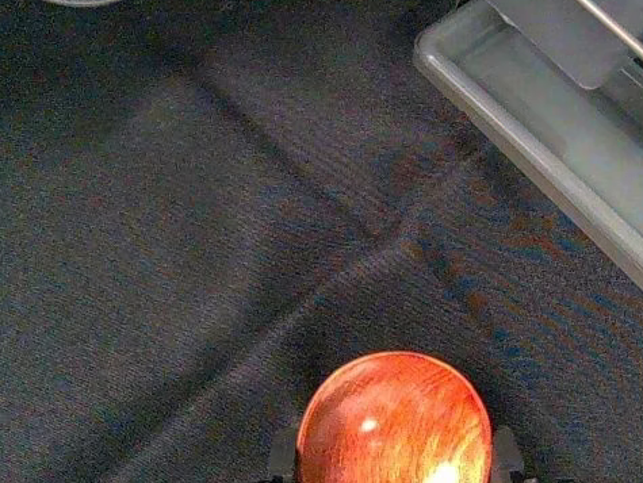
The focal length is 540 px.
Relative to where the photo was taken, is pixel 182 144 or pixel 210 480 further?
pixel 182 144

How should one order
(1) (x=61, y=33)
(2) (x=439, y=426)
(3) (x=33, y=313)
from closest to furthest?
(2) (x=439, y=426) → (3) (x=33, y=313) → (1) (x=61, y=33)

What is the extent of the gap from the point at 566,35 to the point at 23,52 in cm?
22.8

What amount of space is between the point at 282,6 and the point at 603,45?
143 mm

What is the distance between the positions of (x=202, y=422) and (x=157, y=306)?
4.8 centimetres

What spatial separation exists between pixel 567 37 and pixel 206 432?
19.0 cm

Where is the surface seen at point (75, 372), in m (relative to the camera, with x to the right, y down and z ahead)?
(-0.092, 0.050, 0.205)

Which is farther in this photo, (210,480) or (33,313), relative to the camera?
(33,313)

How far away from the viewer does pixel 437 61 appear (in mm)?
223

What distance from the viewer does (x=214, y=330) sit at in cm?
20.8

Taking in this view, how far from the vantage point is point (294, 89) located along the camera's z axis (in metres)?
0.236

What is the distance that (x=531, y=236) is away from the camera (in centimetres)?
21.1

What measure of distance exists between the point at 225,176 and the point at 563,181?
0.136 meters

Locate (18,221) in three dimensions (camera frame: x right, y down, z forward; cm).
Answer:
(-12.3, -0.8, 22.4)

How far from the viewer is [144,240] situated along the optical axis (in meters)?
0.220

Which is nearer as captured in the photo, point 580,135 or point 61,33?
point 580,135

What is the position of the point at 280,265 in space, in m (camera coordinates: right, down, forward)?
(-0.016, 0.010, 0.214)

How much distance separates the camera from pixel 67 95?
0.240 metres

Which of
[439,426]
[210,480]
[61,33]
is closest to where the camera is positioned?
[439,426]

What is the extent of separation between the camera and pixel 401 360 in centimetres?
16.3

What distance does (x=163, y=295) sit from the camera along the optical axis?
0.213m

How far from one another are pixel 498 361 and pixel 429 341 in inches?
1.08

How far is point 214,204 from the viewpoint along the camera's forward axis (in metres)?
0.223
